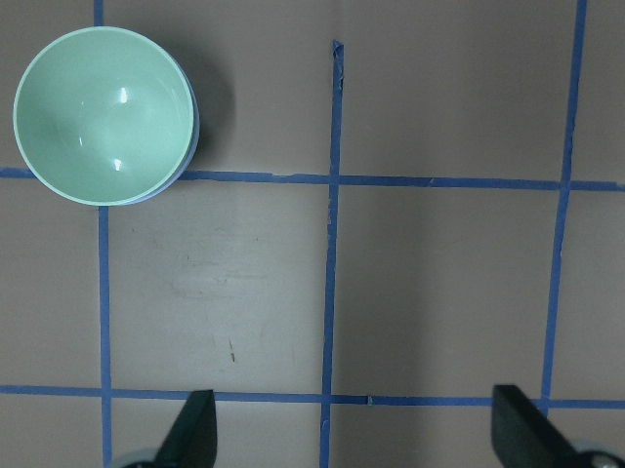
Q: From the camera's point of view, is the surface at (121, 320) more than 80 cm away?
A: No.
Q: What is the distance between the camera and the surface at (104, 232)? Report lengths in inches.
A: 18.8 in.
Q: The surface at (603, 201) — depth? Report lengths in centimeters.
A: 47.2 cm.
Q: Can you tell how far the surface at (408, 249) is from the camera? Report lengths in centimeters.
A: 48.0 cm.
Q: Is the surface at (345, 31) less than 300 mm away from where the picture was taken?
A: No.
